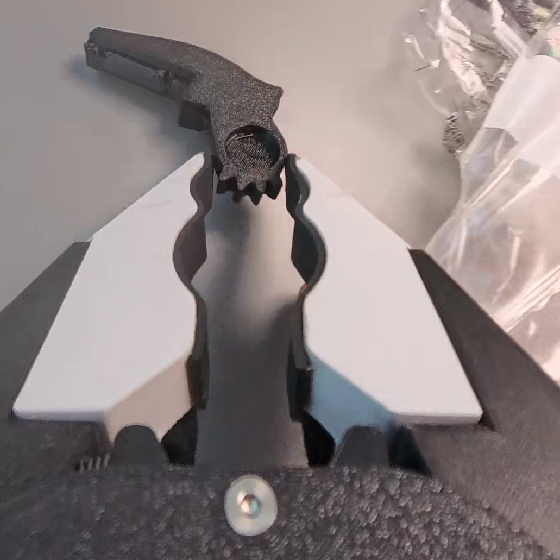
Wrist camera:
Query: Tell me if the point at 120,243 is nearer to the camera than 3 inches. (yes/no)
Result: No
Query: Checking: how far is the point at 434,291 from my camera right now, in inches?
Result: 3.4 inches
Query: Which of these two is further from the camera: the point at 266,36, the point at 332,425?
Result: The point at 266,36
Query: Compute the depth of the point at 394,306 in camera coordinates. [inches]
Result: 3.3 inches
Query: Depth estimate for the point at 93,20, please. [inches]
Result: 6.0 inches
